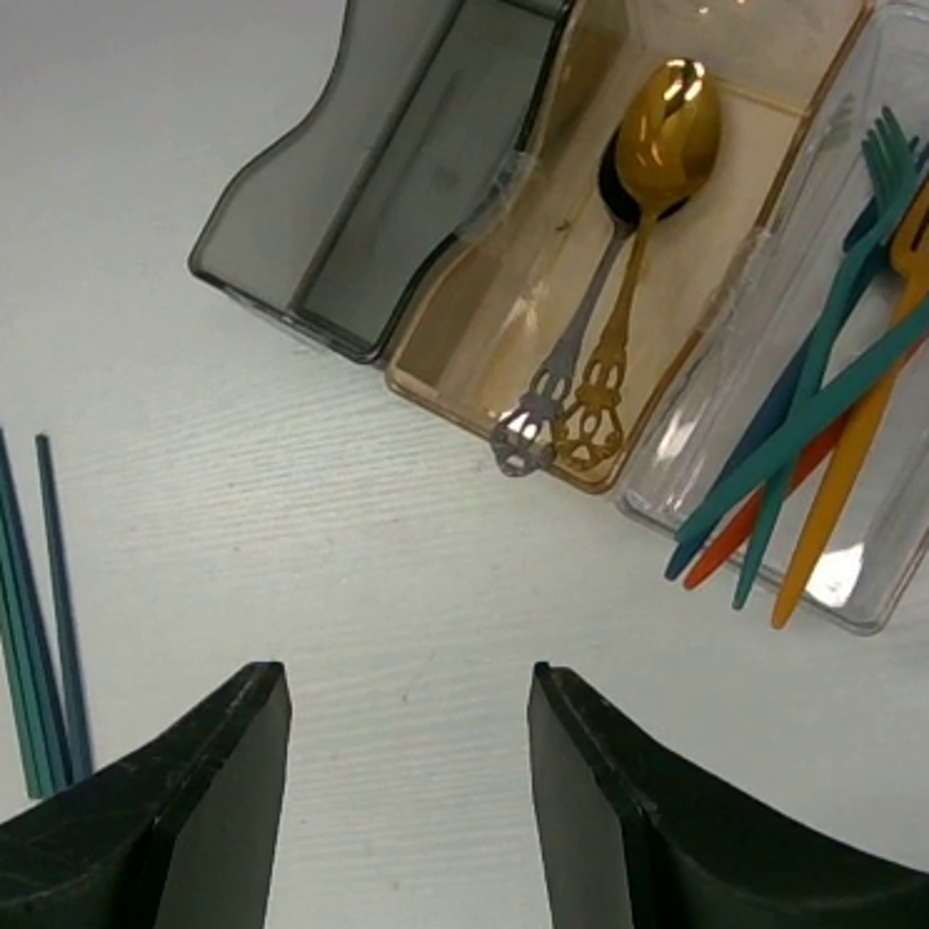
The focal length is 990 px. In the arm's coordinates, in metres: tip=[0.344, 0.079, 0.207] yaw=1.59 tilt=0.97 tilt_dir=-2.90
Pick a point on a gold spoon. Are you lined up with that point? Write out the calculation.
Gold spoon: at (670, 133)
Spot straight below the gripper: (595, 653)
Offset right in the picture ≈ 0.032 m
Offset up in the picture ≈ 0.170 m
Picture right, in the arm's axes = (cos(yaw), sin(yaw)) = (cos(1.59), sin(1.59)) = (-0.019, 1.000)
Picture up, in the arm's axes = (-sin(yaw), cos(yaw)) = (-1.000, -0.019)
Move = offset right · picture right + offset up · picture up = 0.032 · (-0.019, 1.000) + 0.170 · (-1.000, -0.019) = (-0.171, 0.029) m
Target = tip + move = (0.344, 0.079) + (-0.171, 0.029) = (0.173, 0.108) m
Length of the move = √((-0.171)² + 0.029²) = 0.173 m
Lined up (within 0.02 m)? 0.173 ≥ 0.02, so no
